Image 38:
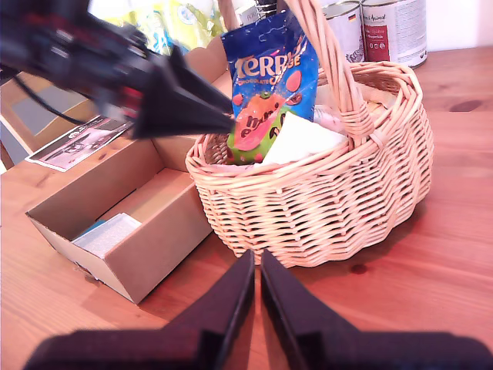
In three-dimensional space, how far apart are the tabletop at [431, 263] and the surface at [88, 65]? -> 306 millimetres
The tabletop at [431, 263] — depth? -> 288 millimetres
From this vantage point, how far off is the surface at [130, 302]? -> 352 millimetres
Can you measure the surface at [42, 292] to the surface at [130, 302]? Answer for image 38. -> 132 millimetres
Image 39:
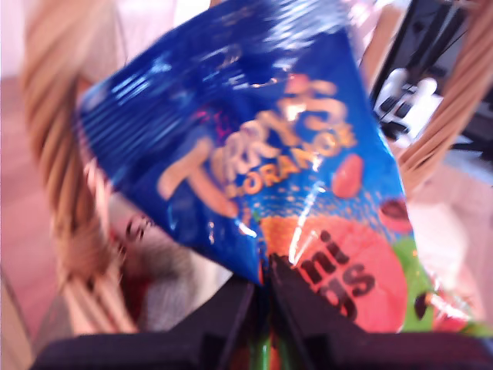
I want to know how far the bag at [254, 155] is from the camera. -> 124 millimetres
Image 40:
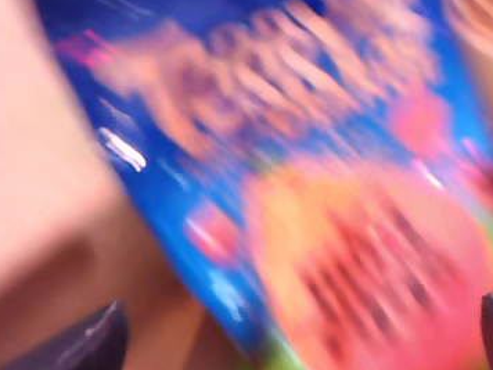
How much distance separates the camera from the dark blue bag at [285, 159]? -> 156 millimetres
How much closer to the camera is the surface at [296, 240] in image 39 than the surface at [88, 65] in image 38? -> 128 millimetres
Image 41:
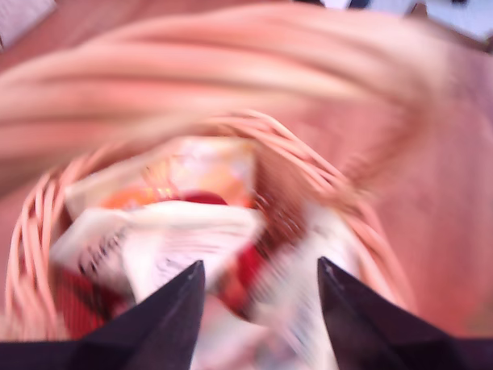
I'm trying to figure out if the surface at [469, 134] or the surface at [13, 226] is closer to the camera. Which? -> The surface at [13, 226]
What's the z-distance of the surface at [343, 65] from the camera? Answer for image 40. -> 170 millimetres
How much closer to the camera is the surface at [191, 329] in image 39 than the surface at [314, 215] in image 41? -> 167 millimetres
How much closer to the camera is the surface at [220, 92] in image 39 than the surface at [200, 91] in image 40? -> 40 millimetres
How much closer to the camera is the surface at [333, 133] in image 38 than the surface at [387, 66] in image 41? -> 196 millimetres
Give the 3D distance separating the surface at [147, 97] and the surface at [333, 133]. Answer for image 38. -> 138 millimetres
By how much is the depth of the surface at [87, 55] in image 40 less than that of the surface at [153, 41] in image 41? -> 288 millimetres
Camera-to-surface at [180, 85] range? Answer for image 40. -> 163 millimetres
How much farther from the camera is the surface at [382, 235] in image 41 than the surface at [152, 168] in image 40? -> 194 millimetres
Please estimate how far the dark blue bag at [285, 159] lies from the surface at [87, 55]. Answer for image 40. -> 59 millimetres
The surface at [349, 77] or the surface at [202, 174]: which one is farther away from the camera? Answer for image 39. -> The surface at [349, 77]
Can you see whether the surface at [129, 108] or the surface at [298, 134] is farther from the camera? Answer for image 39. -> The surface at [298, 134]
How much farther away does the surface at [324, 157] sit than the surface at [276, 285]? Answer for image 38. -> 147 millimetres
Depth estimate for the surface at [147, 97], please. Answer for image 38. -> 243 millimetres
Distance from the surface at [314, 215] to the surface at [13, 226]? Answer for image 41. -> 269 millimetres
